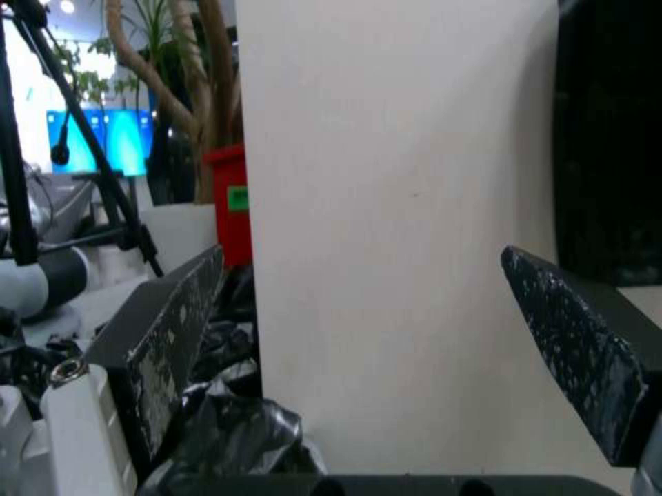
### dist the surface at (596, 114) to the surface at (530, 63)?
91 mm

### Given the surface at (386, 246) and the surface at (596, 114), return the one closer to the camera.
the surface at (596, 114)

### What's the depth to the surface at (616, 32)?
381 mm

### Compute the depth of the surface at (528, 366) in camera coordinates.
476 mm

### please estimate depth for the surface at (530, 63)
435 mm

